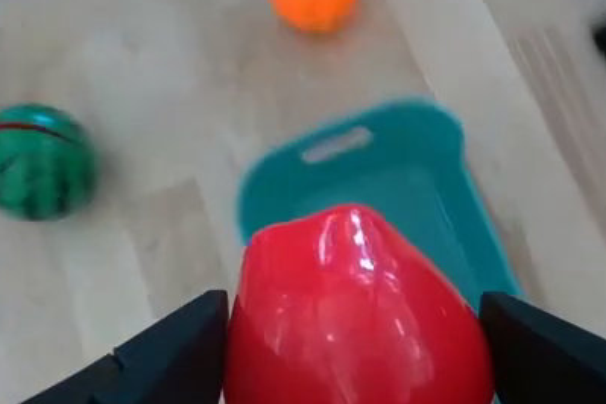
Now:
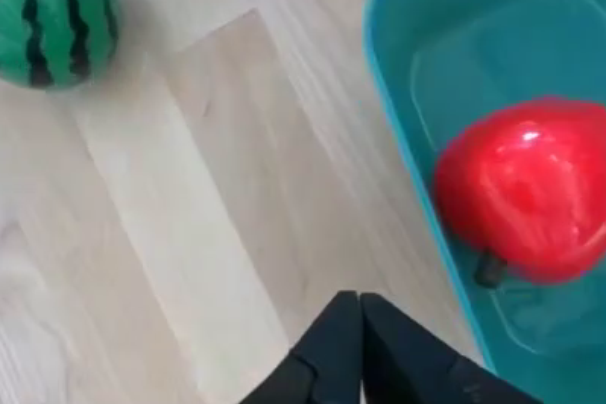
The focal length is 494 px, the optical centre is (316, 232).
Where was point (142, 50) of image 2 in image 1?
[111, 197]
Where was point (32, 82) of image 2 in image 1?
[28, 217]
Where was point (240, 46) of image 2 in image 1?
[181, 201]
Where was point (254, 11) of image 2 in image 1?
[193, 179]
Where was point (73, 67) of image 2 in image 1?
[58, 208]
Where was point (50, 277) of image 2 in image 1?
[15, 358]
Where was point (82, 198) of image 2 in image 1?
[51, 299]
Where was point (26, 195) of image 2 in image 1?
[9, 293]
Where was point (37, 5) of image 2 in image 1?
[38, 172]
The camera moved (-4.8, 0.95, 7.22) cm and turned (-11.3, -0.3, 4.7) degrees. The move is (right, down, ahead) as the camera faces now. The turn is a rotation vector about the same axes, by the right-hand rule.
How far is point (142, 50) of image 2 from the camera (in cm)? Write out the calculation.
Match in image 1: (111, 197)
Lens distortion: small
Without the rotation = (111, 197) rotated by (11.3, 0.3, -4.7) degrees = (101, 114)
Disparity in y = 114 - 50 = 64 px
Pixels from centre = 114 - 232 = -118 px
Depth = (focal length · move down - pixels from centre · move ahead) / disparity = (494 · 0.95 - (-118) · 7.22) / 64 = (469.3 - (-851.96)) / 64 = 1321.26 / 64 = 20.6 cm
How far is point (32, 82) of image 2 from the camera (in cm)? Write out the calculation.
Match in image 1: (28, 217)
Lens distortion: small
Without the rotation = (28, 217) rotated by (11.3, 0.3, -4.7) degrees = (21, 142)
Disparity in y = 142 - 82 = 60 px
Pixels from centre = 142 - 232 = -90 px
Depth = (focal length · move down - pixels from centre · move ahead) / disparity = (494 · 0.95 - (-90) · 7.22) / 60 = (469.3 - (-649.8)) / 60 = 1119.1 / 60 = 18.7 cm
